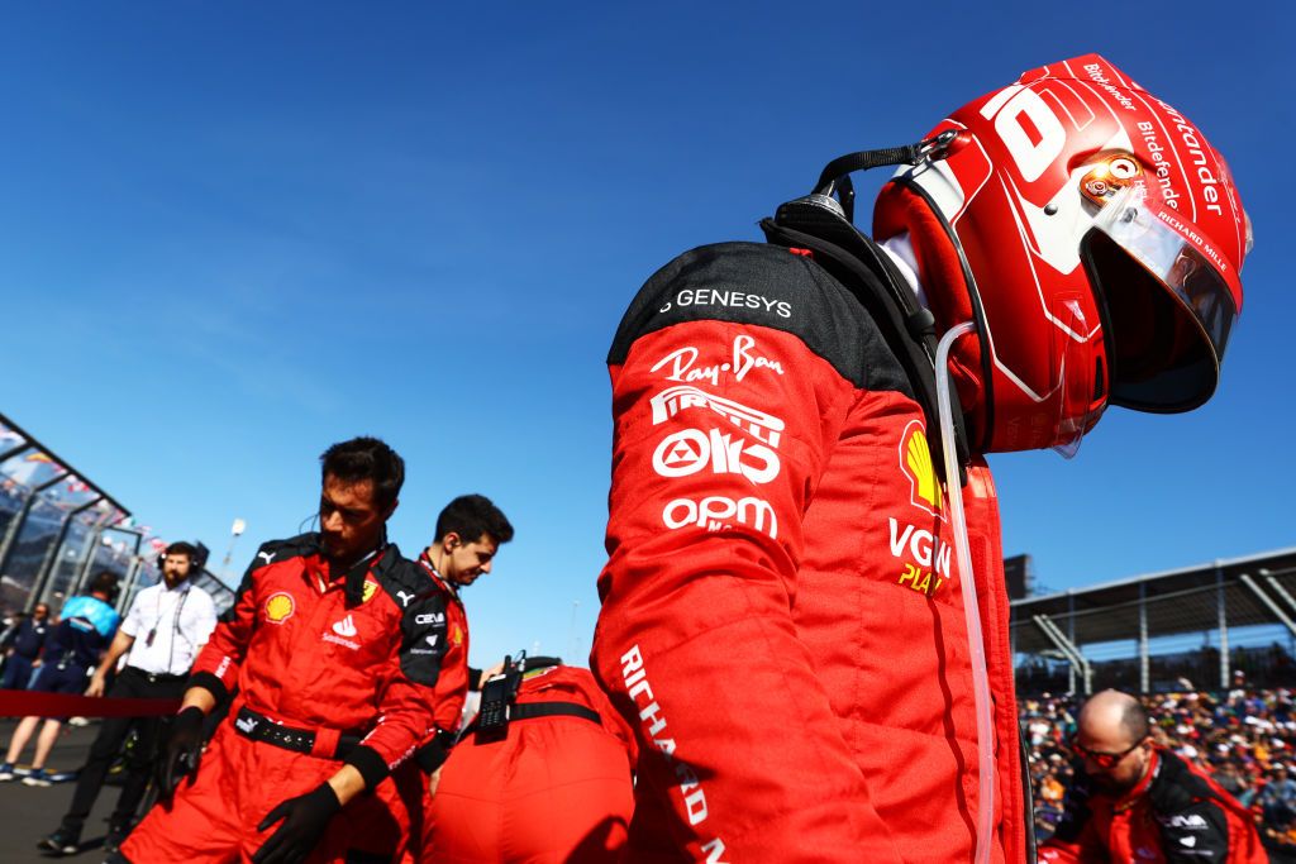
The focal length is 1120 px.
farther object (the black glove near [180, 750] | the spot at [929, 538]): The black glove near [180, 750].
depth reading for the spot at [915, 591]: 46.7in.
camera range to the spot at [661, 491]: 41.0in.
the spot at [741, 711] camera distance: 37.0in.
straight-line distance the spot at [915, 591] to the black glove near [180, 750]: 85.9in.
